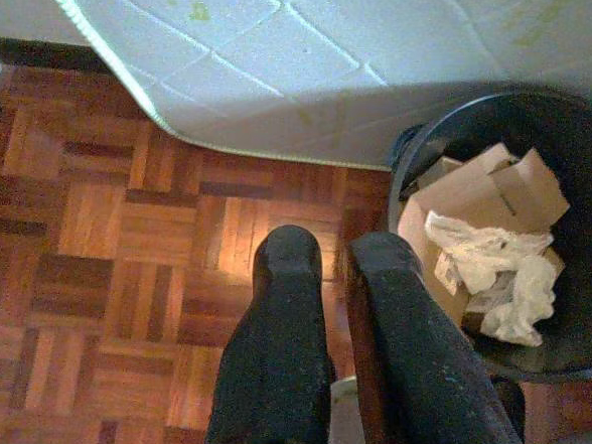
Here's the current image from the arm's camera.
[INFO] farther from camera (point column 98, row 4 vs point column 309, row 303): point column 98, row 4
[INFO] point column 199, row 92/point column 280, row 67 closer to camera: point column 280, row 67
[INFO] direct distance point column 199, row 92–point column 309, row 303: 47.9 cm
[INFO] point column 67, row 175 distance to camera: 70.8 cm
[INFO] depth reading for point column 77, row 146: 71.8 cm
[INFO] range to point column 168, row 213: 69.0 cm
